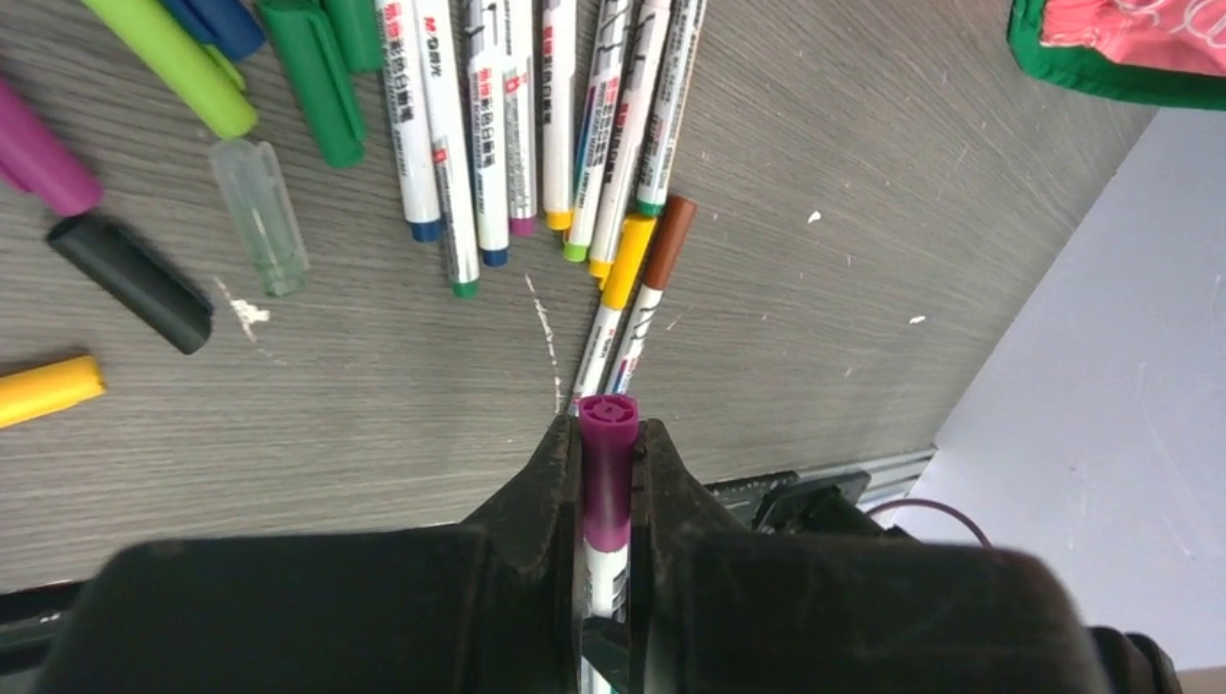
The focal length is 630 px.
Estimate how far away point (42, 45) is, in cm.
13.0
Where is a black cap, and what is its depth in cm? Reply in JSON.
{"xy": [130, 284], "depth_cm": 15.3}
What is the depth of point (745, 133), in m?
0.28
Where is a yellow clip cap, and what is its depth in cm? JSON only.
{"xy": [626, 268], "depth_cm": 25.9}
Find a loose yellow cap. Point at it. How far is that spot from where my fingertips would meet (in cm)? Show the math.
Where the fingertips would meet: pixel (602, 426), depth ≈ 14.9 cm
Loose yellow cap: pixel (44, 391), depth ≈ 15.5 cm
Forward = object depth - fingertip depth = 15.5 - 14.9 = 0.6 cm
Right of the fingertips ≈ -14.0 cm
Down from the fingertips ≈ -0.8 cm
Total distance = √(forward² + right² + down²) = √(0.6² + (-14.0)² + (-0.8)²) = 14.0 cm
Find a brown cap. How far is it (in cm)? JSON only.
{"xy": [668, 239], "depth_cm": 26.8}
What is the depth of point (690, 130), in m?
0.26
